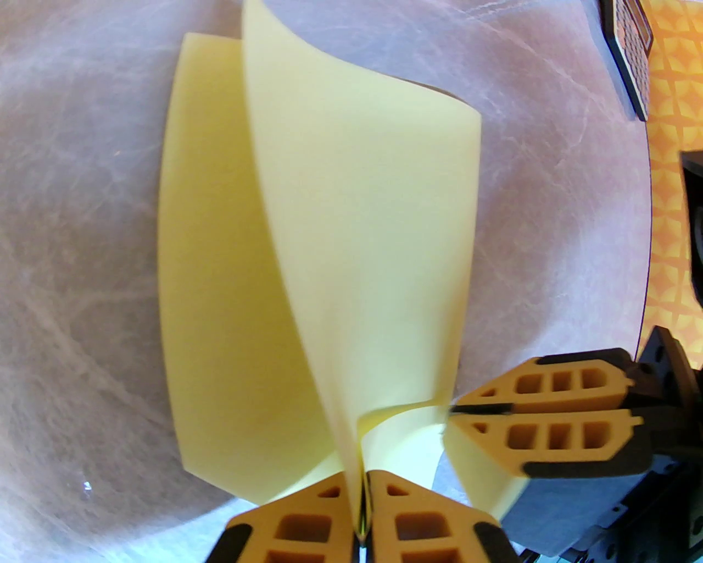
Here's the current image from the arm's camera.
The z-distance from the camera to the surface at (191, 361) is 7.7 cm.
A string stretched from the surface at (389, 213) to the surface at (545, 275) would measure 10.9 cm.
Behind the surface at (403, 302), at a greater camera distance, sits the surface at (545, 275), by 5.6 cm.
Between the surface at (389, 213) and the surface at (124, 216), the one closer to the camera is the surface at (124, 216).
The straight-line distance between the surface at (386, 11) and the surface at (403, 302) is 9.2 cm.
From where the picture was taken, the surface at (555, 329) is about 18.9 cm away.
The distance of the surface at (555, 329) from the surface at (124, 216) is about 20.9 cm.
The surface at (386, 11) has a depth from the camera of 8.6 cm.
